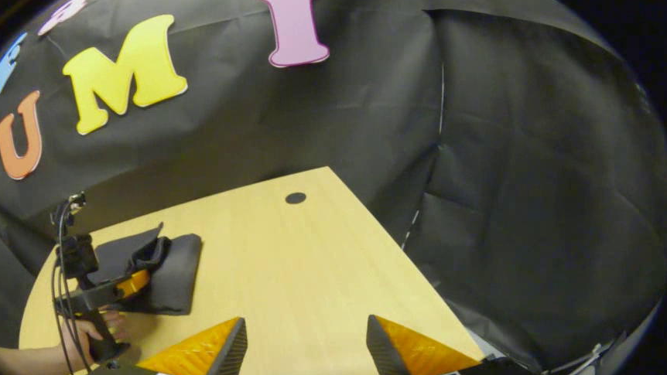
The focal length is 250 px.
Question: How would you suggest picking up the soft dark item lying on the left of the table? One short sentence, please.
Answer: Pinch it gently by an edge or corner and lift slowly so it doesn't bunch up.

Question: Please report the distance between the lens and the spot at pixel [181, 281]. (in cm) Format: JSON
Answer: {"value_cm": 37.4}

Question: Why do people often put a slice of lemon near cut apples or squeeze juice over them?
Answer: To slow browning

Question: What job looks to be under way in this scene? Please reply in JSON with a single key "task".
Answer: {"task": "handling or folding a dark piece of fabric on a table"}

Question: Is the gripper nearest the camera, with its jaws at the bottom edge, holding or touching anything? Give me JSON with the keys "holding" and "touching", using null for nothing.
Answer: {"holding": null, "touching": null}

